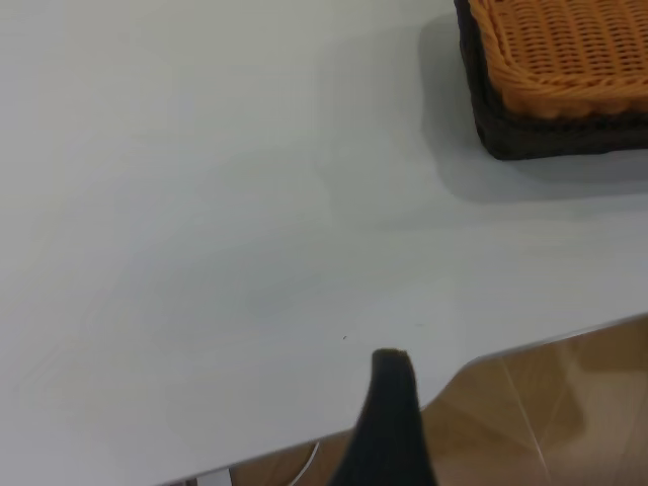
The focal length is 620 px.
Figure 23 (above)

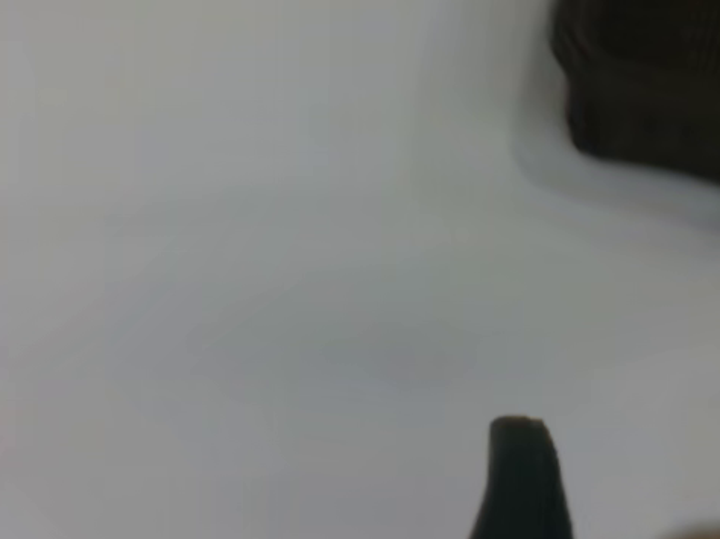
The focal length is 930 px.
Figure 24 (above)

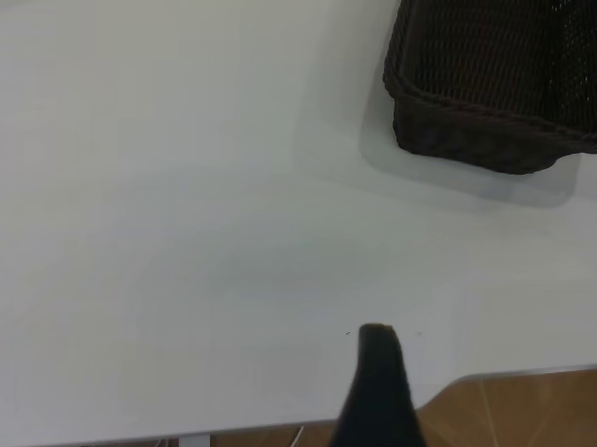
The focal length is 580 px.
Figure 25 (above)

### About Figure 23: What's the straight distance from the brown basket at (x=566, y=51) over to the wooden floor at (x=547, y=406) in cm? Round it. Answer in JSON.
{"estimate_cm": 93}

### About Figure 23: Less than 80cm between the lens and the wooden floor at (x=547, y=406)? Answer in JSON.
{"estimate": false}

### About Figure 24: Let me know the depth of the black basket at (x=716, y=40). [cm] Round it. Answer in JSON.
{"estimate_cm": 57}

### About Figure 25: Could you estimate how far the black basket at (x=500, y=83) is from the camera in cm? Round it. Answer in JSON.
{"estimate_cm": 58}

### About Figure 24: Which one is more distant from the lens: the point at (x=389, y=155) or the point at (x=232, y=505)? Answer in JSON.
{"estimate": "point at (x=389, y=155)"}

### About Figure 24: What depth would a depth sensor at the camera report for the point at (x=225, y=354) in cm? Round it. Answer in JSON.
{"estimate_cm": 50}

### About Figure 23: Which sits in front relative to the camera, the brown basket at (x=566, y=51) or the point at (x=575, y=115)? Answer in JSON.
{"estimate": "point at (x=575, y=115)"}

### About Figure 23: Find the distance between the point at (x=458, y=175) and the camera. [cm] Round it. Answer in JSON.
{"estimate_cm": 53}

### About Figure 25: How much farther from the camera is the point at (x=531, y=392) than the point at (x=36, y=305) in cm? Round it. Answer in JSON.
{"estimate_cm": 81}

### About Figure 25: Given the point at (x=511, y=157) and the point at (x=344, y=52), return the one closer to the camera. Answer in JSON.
{"estimate": "point at (x=511, y=157)"}

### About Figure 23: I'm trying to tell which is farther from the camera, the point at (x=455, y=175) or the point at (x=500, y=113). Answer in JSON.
{"estimate": "point at (x=455, y=175)"}

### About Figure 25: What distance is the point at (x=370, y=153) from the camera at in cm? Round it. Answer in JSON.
{"estimate_cm": 55}

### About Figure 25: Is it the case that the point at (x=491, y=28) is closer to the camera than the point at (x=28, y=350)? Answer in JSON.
{"estimate": false}

